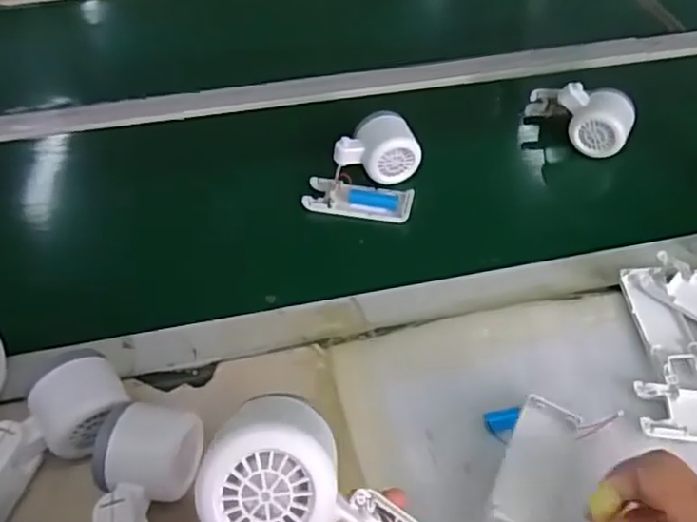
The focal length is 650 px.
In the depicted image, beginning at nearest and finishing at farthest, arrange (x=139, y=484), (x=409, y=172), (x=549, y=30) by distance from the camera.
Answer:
(x=139, y=484) < (x=409, y=172) < (x=549, y=30)

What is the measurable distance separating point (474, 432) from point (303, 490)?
221 millimetres

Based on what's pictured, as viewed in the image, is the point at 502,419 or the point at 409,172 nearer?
the point at 502,419

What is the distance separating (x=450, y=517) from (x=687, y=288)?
26.9 cm

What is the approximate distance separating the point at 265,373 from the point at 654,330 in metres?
0.31

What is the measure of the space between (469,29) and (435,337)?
703 mm

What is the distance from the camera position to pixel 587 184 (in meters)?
0.70

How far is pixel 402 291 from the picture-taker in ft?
1.84

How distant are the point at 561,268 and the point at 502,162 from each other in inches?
6.76

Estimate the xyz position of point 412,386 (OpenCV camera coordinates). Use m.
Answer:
(0.048, 0.093, 0.491)

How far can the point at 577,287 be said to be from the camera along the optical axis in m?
0.54

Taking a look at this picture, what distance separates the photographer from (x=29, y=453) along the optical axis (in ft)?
1.48

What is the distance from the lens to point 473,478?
449mm

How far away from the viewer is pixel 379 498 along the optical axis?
1.010 ft

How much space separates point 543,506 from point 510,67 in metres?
0.61

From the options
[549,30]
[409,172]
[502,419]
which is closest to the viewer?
[502,419]

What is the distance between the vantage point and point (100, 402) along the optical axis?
0.46m

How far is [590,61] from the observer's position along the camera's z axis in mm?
830

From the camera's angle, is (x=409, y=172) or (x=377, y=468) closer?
(x=377, y=468)

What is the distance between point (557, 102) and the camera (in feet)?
2.20

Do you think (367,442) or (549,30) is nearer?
(367,442)

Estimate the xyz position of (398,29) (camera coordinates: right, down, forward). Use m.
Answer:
(0.083, -0.380, 1.042)

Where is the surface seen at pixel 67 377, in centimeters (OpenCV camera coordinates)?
(-19.0, 7.9, 45.6)
